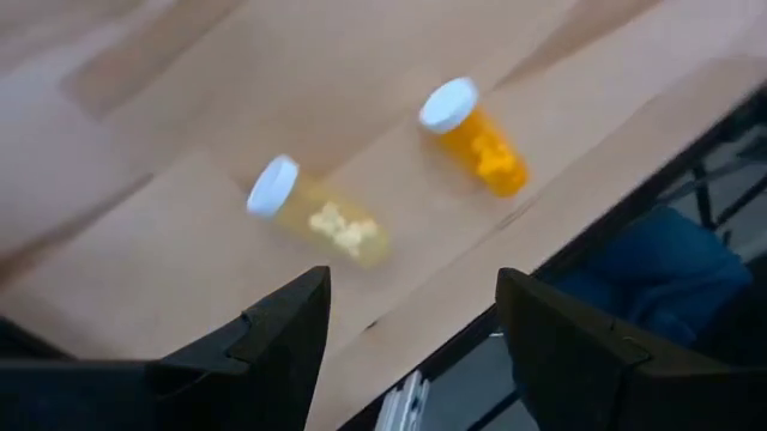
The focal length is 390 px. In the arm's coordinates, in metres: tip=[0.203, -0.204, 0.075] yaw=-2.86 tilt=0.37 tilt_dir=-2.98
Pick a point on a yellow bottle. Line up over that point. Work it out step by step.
Yellow bottle: pixel (319, 222)
Where the gripper would land: (337, 189)
Error right in the image: about -0.010 m
Error up in the image: about -0.016 m
Image right, in the arm's axes = (cos(yaw), sin(yaw)) = (cos(-2.86), sin(-2.86)) = (-0.961, -0.278)
Image up, in the arm's axes = (-sin(yaw), cos(yaw)) = (0.278, -0.961)
Move = error right * image right + error up * image up = -0.010 * (-0.961, -0.278) + (-0.016) * (0.278, -0.961) = (0.005, 0.018) m
Goal = tip + move = (0.203, -0.204) + (0.005, 0.018) = (0.208, -0.186) m
Length of the move = sqrt(0.005^2 + 0.018^2) = 0.019 m
Lined up before moving (within 0.02 m)? 0.019 < 0.02, so yes
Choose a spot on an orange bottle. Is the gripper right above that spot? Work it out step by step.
Orange bottle: pixel (476, 137)
Where the gripper would land: (337, 189)
Error right in the image: about 0.066 m
Error up in the image: about 0.025 m
Image right, in the arm's axes = (cos(yaw), sin(yaw)) = (cos(-2.86), sin(-2.86)) = (-0.961, -0.278)
Image up, in the arm's axes = (-sin(yaw), cos(yaw)) = (0.278, -0.961)
Move = error right * image right + error up * image up = 0.066 * (-0.961, -0.278) + 0.025 * (0.278, -0.961) = (-0.056, -0.042) m
Goal = tip + move = (0.203, -0.204) + (-0.056, -0.042) = (0.147, -0.246) m
Length of the move = sqrt((-0.056)^2 + (-0.042)^2) = 0.070 m
Lined up (within 0.02 m)? 0.070 >= 0.02, so no
